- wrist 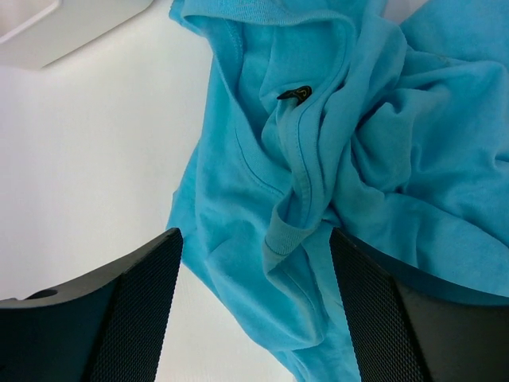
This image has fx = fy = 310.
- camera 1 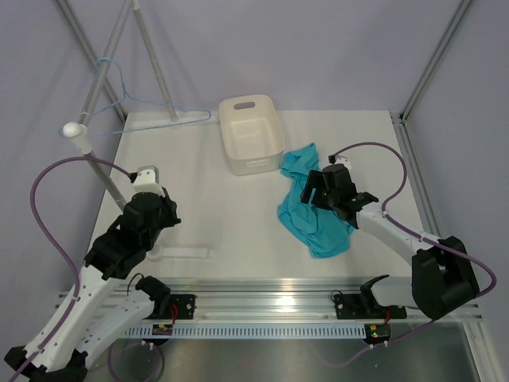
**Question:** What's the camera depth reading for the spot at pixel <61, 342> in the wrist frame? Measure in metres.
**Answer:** It's 0.060 m away.

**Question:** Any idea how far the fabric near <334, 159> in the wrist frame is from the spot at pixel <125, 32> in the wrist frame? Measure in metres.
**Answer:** Around 0.218 m.

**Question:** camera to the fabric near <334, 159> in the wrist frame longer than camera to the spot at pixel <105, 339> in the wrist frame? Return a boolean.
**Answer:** True

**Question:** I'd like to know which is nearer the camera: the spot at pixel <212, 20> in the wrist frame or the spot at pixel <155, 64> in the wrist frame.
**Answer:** The spot at pixel <212, 20> in the wrist frame.

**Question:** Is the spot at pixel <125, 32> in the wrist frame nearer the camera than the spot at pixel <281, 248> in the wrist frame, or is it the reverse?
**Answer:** It's the spot at pixel <281, 248> in the wrist frame.

